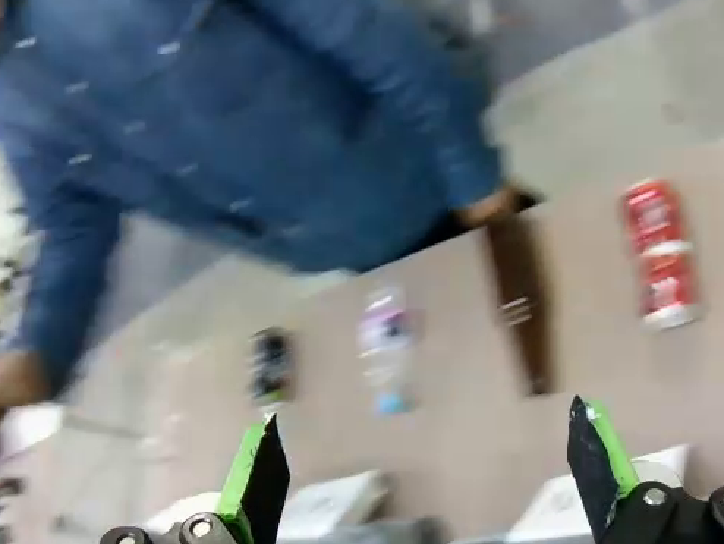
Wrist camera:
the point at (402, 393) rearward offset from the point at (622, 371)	170 millimetres
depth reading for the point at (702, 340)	395 millimetres
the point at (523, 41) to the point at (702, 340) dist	1613 millimetres
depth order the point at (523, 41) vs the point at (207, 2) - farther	the point at (523, 41)
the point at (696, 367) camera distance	391 millimetres
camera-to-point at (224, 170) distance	560 millimetres
